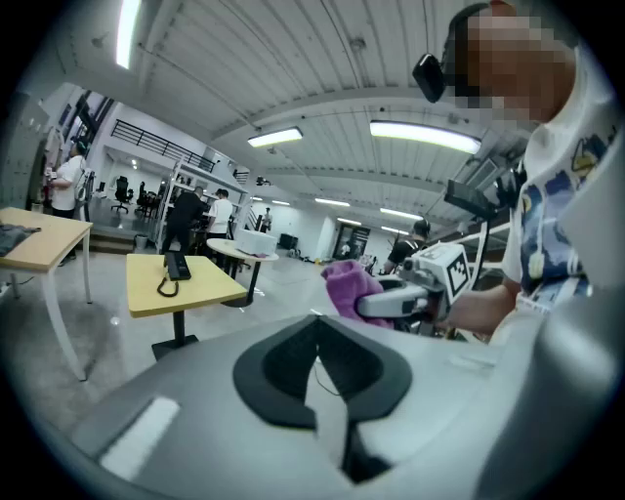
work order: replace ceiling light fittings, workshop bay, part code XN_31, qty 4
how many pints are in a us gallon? 8 pints
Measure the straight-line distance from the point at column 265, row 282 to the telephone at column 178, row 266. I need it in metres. Approximately 2.3 meters
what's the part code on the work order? XN_31
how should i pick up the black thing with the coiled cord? keep the cord from snagging
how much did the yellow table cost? i can't tell its price from a photo.
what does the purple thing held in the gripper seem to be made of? soft fabric
